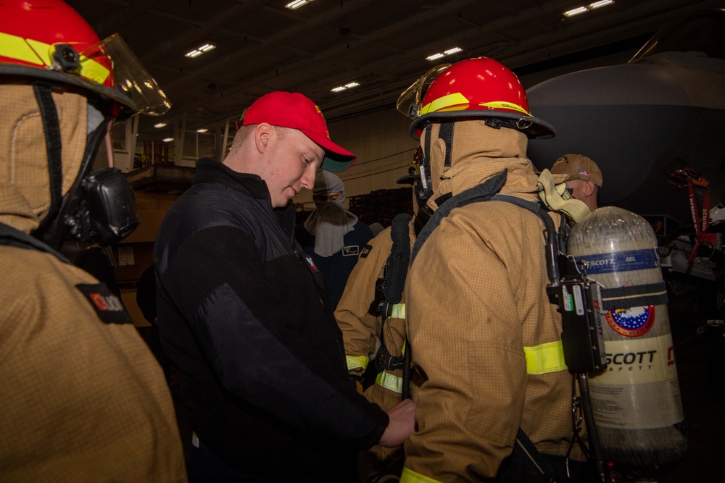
checking depth order, the camouflage ball cap at pixel 578,169 or the firefighter in tan turnout coat at pixel 381,320 nearer the camera? -> the firefighter in tan turnout coat
Tell me the distance from the viewpoint to the red baseball cap at pixel 300,121. -> 1.37m
What is the true length of the red baseball cap at pixel 300,121, not its size in pixels? -> 0.24m
Work out how long the red firefighter helmet at pixel 471,98 is. -> 0.32m
